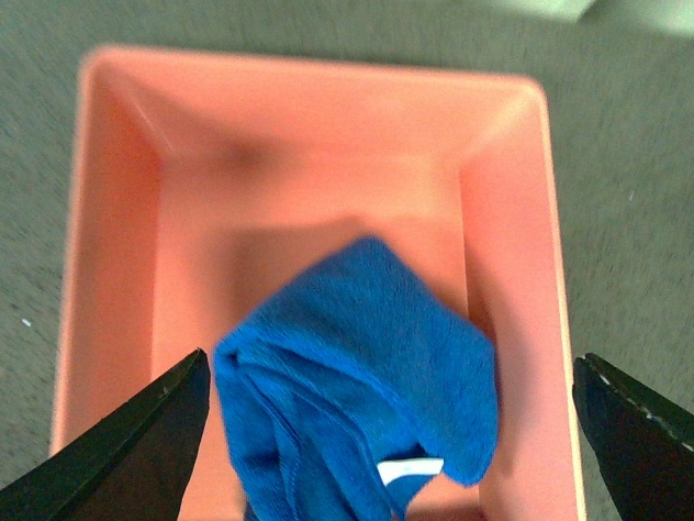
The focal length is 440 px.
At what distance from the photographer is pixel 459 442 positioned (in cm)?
25.0

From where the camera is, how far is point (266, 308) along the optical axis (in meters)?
0.232

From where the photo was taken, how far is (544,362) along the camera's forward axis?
0.241m

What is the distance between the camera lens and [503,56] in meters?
0.375

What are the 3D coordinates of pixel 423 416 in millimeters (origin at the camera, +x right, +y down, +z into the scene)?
(42, 85, 236)

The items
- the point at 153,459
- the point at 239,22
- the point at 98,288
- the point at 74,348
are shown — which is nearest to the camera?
the point at 153,459

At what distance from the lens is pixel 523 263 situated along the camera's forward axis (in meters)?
0.261

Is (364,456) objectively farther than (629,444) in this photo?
Yes

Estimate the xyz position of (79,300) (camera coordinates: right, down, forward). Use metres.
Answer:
(-0.124, 0.019, 0.201)

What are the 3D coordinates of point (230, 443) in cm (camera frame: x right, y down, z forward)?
(-6.2, 9.7, 22.9)

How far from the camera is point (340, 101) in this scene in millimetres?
252

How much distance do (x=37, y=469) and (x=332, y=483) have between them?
0.199 m

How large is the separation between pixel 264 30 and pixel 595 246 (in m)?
0.316

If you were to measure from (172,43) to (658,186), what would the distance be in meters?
0.415

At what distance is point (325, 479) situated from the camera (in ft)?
0.775

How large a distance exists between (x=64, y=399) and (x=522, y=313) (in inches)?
9.51

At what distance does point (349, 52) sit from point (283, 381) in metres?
0.264

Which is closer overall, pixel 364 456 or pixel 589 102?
pixel 364 456

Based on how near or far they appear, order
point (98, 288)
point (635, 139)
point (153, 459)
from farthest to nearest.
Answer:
point (635, 139) > point (98, 288) > point (153, 459)

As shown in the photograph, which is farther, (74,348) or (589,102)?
(589,102)

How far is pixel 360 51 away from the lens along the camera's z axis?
0.353 metres

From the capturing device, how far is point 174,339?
289 millimetres

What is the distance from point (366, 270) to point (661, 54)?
1.245 feet
